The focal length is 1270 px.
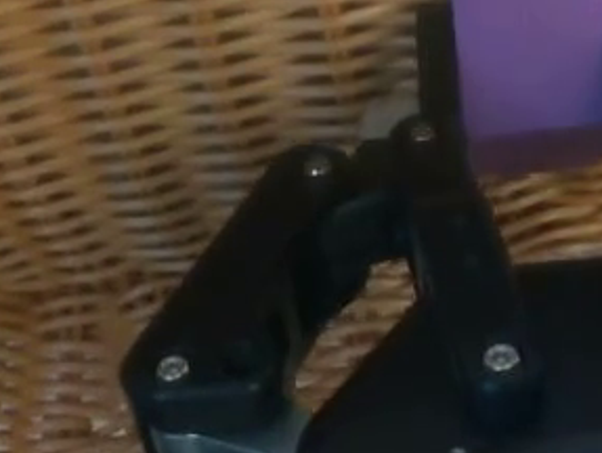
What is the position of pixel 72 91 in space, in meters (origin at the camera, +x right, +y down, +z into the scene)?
(-0.048, -0.029, 0.273)

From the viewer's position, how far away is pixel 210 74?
10.62 inches

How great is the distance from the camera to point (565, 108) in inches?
8.05

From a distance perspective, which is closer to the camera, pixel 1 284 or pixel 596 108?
pixel 596 108

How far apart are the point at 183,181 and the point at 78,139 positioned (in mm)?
25

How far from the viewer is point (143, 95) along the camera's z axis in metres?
0.273

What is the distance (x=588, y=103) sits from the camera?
0.204 m

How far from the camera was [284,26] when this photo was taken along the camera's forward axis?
0.862 feet

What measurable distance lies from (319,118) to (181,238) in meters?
0.047

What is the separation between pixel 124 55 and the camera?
0.267 m

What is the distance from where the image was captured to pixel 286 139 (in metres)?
0.280

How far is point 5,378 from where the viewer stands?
301mm

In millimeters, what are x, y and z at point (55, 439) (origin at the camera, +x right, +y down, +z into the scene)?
(-56, 48, 292)

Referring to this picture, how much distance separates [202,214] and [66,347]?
47 millimetres
